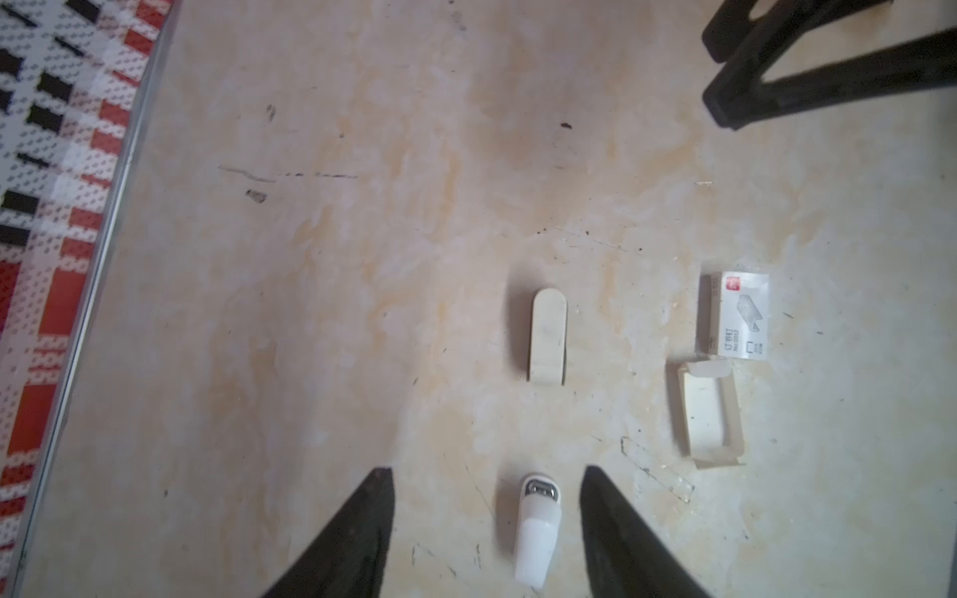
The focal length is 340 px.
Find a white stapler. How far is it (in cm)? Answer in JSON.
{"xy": [537, 522], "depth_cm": 21.3}
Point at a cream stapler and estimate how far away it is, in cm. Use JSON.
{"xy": [547, 337], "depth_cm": 22.6}
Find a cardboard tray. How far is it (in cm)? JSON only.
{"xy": [711, 414], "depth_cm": 23.7}
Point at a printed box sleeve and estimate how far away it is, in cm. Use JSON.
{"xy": [738, 315], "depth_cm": 22.6}
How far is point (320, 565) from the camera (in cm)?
6.1
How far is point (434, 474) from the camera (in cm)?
26.6
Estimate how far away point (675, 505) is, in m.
0.237
